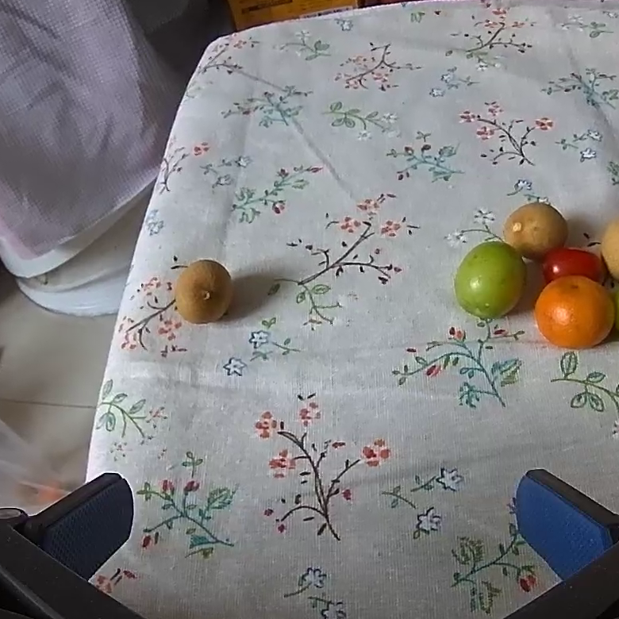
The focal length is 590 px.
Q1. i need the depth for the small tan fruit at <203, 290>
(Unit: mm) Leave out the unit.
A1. 258

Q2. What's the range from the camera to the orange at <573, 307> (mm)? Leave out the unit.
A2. 224

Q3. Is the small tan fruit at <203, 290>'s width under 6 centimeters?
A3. yes

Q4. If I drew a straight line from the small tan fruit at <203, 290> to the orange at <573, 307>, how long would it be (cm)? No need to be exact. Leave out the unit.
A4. 16

